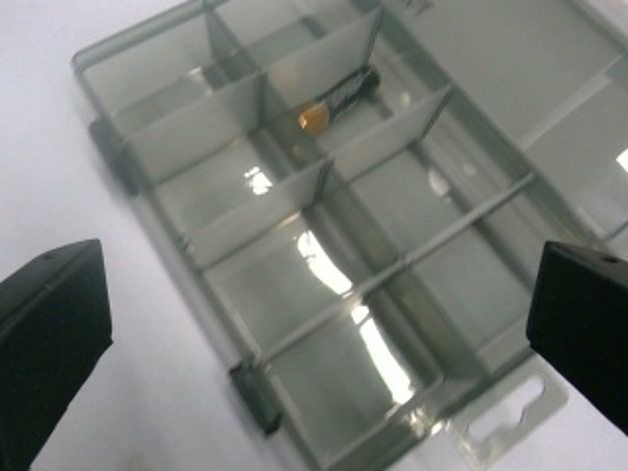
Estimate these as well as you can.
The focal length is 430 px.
The nearer to the camera, of pixel x=501, y=385 and pixel x=338, y=411, is pixel x=501, y=385.
In camera coordinates, pixel x=420, y=326 has a depth of 18cm.
The estimated depth of pixel x=495, y=446 from the camera is 14cm.
The distance from the camera to pixel x=397, y=352 is 18cm.
